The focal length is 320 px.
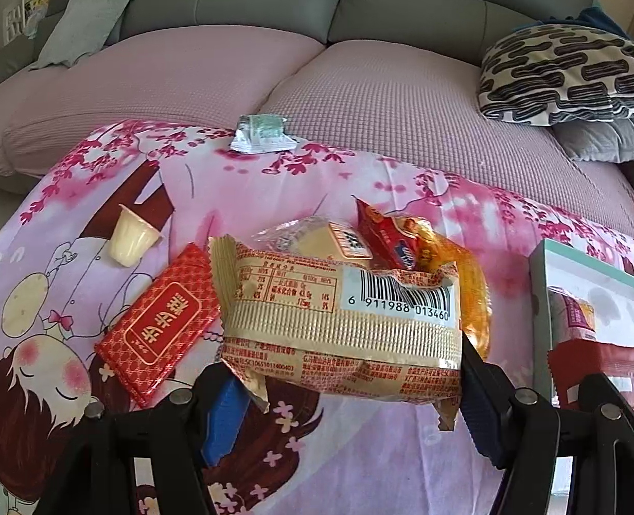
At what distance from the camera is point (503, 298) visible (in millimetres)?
240

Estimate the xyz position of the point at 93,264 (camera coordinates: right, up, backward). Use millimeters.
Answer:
(-189, -6, -218)

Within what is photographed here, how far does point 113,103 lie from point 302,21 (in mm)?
563

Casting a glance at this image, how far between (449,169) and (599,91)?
30.8 cm

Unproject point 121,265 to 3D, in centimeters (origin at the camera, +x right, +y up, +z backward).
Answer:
(-16.1, -0.7, -22.3)

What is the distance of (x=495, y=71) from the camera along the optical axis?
416mm

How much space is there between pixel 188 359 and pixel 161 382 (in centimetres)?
2.6

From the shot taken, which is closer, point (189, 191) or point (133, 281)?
point (133, 281)

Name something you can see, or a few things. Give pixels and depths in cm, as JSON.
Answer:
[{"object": "pink sofa cushions", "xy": [403, 105], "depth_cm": 41.2}, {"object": "small green-white packet", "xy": [260, 133], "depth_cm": 31.7}, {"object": "pink cartoon cloth", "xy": [352, 475], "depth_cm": 15.9}, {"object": "red patterned pack", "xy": [161, 321], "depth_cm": 20.0}, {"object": "beige snack pack", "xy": [341, 326], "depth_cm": 8.7}, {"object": "cream cup", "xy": [131, 236], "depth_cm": 21.1}]

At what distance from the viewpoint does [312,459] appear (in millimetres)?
164

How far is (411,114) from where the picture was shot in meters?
0.401

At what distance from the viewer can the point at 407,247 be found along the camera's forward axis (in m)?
0.211

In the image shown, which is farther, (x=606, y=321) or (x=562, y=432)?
(x=606, y=321)

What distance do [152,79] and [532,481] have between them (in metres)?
0.688

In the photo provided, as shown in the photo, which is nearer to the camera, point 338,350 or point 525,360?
point 338,350

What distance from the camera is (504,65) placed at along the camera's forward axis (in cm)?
40.2

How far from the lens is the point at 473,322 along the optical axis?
0.178 m

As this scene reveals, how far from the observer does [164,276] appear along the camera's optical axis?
21.9 cm
